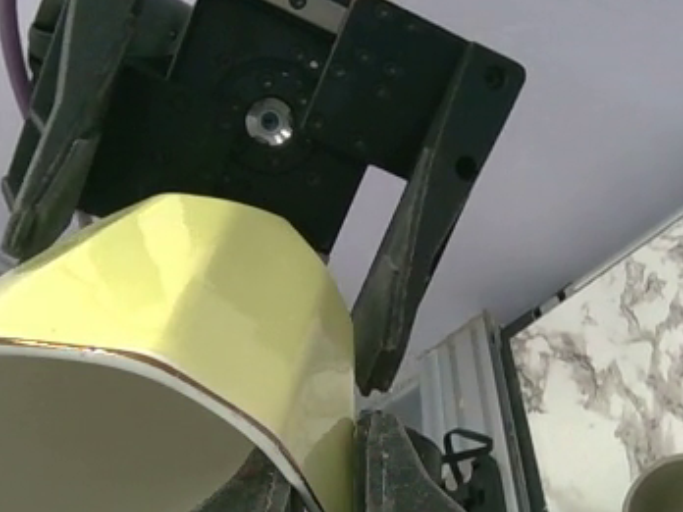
(1) Camera-to-spot at x=273, y=157 range? I need it in cm. Answer in JSON.
Solution: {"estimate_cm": 27.1}
(2) I'd like the distance from the camera to the spot at x=130, y=75. I need it in cm. Answer in JSON.
Solution: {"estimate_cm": 25.1}
(3) Not the pixel distance, the real one: how far is the spot at x=108, y=495 from the spot at x=118, y=301? I need it in cm. Answer in JSON.
Solution: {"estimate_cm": 6.1}
